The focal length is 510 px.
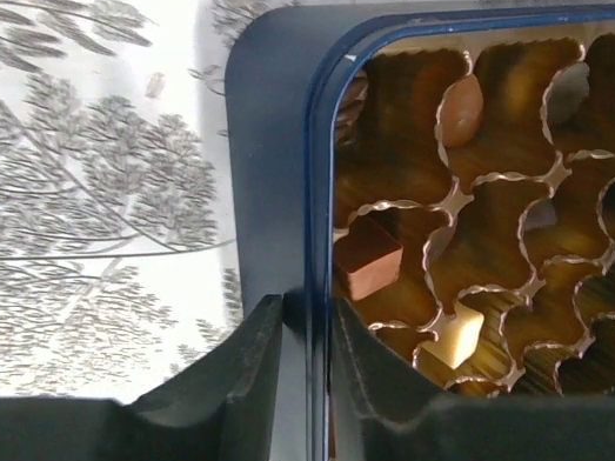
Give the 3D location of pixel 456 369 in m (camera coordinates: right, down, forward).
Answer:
(0.060, 0.056, 0.203)

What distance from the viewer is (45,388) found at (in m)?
0.162

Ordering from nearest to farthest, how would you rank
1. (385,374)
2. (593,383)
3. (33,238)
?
(385,374), (33,238), (593,383)

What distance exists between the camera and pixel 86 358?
164 millimetres

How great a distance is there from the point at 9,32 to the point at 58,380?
10.5cm

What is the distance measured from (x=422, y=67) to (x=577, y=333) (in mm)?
141

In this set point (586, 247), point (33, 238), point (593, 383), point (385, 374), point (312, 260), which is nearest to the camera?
point (385, 374)

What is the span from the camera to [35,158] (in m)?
0.135

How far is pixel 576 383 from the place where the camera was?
241mm

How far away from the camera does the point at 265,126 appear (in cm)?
12.9

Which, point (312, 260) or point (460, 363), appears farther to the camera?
point (460, 363)

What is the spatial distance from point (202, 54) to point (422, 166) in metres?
0.072

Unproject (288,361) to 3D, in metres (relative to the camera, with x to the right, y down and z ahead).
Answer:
(-0.005, 0.038, 0.147)

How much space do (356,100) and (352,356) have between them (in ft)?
0.290

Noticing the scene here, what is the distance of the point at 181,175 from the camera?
15.5cm

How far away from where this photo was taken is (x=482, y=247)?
0.191 m

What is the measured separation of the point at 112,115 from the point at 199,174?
0.030 meters

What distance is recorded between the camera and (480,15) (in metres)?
0.119

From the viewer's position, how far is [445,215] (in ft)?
0.524

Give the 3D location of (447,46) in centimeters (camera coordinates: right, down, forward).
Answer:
(3.9, -5.1, 14.2)

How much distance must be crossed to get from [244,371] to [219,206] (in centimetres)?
8.5

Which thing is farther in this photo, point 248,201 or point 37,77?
point 248,201
